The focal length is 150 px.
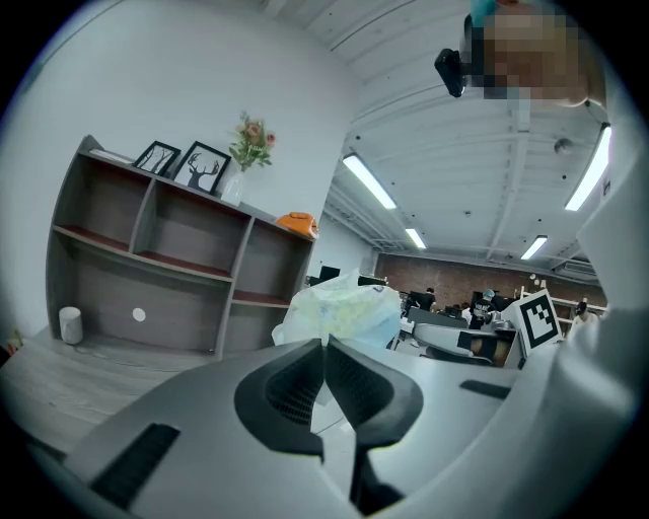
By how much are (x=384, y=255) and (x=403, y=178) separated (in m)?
3.50

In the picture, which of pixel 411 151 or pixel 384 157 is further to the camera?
pixel 384 157

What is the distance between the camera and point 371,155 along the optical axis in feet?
6.41

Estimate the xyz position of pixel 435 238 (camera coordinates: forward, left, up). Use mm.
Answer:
(3854, -3192, 615)

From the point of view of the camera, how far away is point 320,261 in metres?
4.35

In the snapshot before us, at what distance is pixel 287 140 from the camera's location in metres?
0.61

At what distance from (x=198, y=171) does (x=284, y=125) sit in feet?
1.52

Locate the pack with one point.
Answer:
(340,309)

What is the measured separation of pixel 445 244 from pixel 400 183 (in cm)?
285.7

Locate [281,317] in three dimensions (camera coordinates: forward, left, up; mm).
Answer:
(701, 212, -281)

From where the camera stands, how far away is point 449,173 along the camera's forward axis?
1.68m

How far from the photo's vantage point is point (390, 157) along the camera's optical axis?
186.0cm

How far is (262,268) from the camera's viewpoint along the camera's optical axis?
616 mm

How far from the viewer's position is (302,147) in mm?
665

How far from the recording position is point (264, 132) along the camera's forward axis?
1.220 feet

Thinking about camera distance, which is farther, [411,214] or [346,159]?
[411,214]

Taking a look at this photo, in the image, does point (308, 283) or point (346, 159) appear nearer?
point (346, 159)

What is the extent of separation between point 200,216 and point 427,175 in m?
2.74
